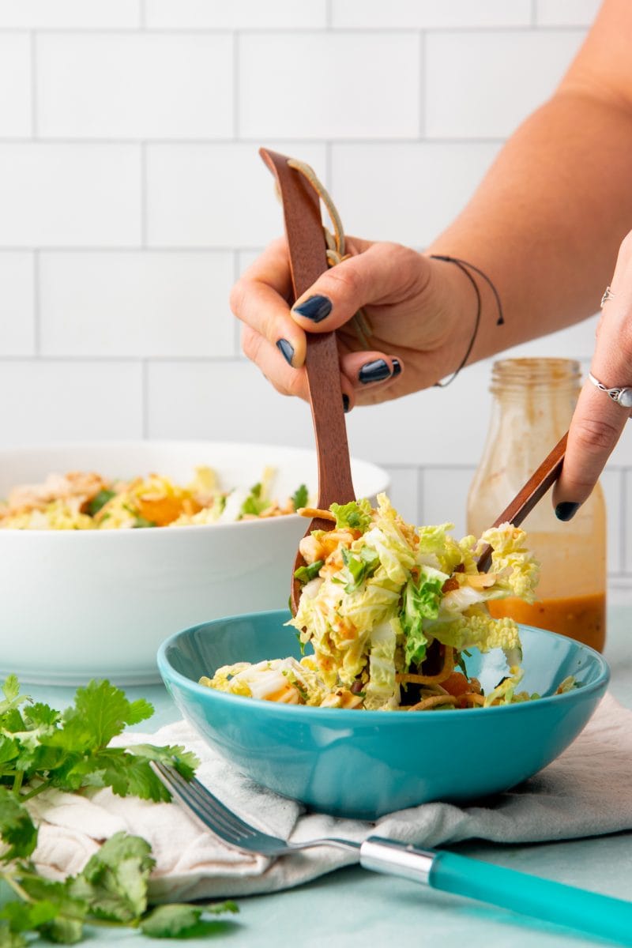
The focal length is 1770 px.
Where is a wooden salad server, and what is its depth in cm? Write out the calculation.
Pixel: (316, 345)
Opposite edges: (285, 156), (297, 607)
Size in the image = √((297 − 285)² + (607 − 156)²) = 451 px
Actual size ≈ 20.1 cm
Depth = focal length × actual size ÷ size in the image = 1770 × 20.1 ÷ 451 = 78.9 cm
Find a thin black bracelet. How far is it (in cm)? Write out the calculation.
Pixel: (479, 306)
Opposite edges: (453, 381), (472, 264)
Size in the image = √((472 − 453)² + (381 − 264)²) = 119 px
Actual size ≈ 6.1 cm
Depth = focal length × actual size ÷ size in the image = 1770 × 6.1 ÷ 119 = 90.7 cm
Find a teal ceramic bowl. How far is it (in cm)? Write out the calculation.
Pixel: (378, 740)
Opposite edges: (181, 710), (575, 733)
Size in the image = √((575 − 181)² + (733 − 710)²) = 395 px
Actual size ≈ 13.6 cm
Depth = focal length × actual size ÷ size in the image = 1770 × 13.6 ÷ 395 = 60.9 cm
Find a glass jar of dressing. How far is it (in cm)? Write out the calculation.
Pixel: (547, 537)
Opposite edges: (516, 361), (573, 637)
Size in the image = √((573 − 516)² + (637 − 361)²) = 282 px
Actual size ≈ 13.1 cm
Depth = focal length × actual size ÷ size in the image = 1770 × 13.1 ÷ 282 = 82.2 cm
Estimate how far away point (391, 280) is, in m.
0.817
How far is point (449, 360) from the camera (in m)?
0.931
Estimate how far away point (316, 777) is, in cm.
60.8
